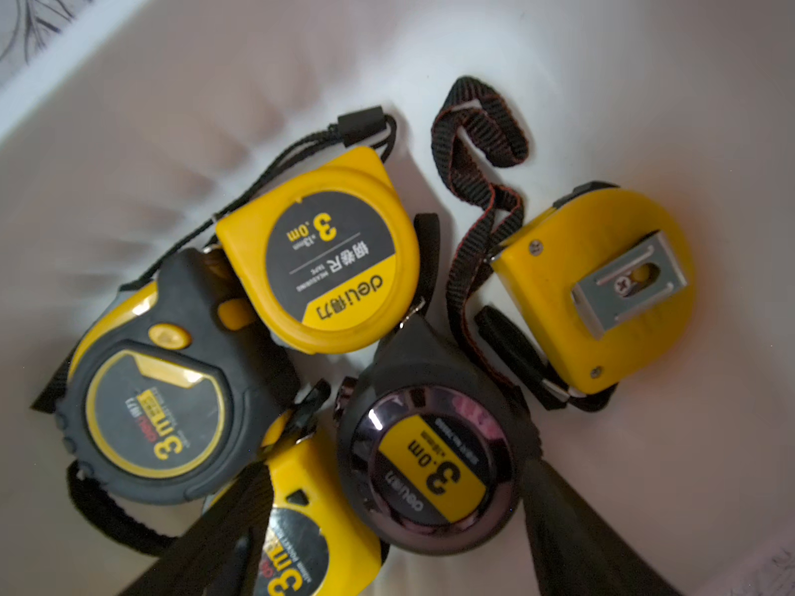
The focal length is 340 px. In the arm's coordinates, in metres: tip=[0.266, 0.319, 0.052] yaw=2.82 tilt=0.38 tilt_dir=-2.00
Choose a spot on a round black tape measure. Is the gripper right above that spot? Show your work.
Round black tape measure: pixel (432, 465)
Spot straight below the gripper: (398, 466)
Error right in the image ≈ 0.010 m
Error up in the image ≈ 0.000 m
Image right, in the arm's axes = (cos(yaw), sin(yaw)) = (cos(2.82), sin(2.82)) = (-0.949, 0.316)
Image up, in the arm's axes = (-sin(yaw), cos(yaw)) = (-0.316, -0.949)
Move = error right · image right + error up · image up = 0.010 · (-0.949, 0.316) + 0.000 · (-0.316, -0.949) = (-0.009, 0.003) m
Goal = tip + move = (0.266, 0.319) + (-0.009, 0.003) = (0.257, 0.322) m
Length of the move = √((-0.009)² + 0.003²) = 0.009 m
Lined up (within 0.02 m)? 0.009 < 0.02, so yes
